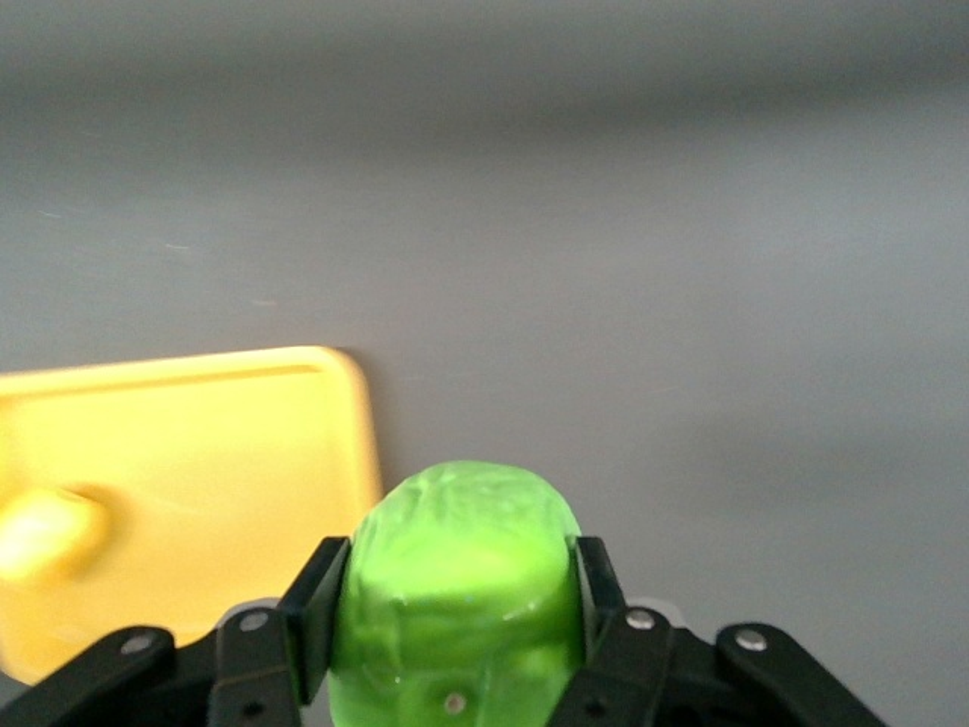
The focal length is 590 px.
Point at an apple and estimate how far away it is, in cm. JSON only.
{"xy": [459, 591], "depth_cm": 11.7}
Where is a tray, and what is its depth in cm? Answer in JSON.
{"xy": [229, 439], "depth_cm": 48.3}
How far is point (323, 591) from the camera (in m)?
0.132
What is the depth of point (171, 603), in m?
0.501
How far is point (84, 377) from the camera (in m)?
0.463
